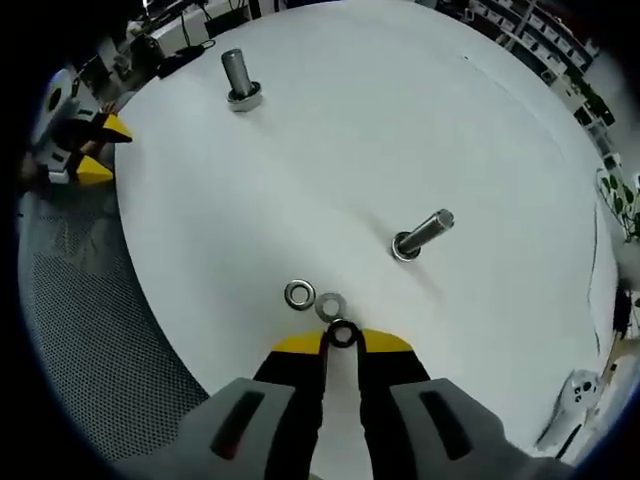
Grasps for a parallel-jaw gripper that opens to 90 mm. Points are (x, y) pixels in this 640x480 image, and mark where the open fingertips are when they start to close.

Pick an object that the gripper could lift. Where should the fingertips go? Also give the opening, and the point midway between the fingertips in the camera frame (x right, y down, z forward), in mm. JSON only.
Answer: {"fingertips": [[405, 272], [434, 208]], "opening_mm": 42, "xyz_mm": [48, 0, 107]}

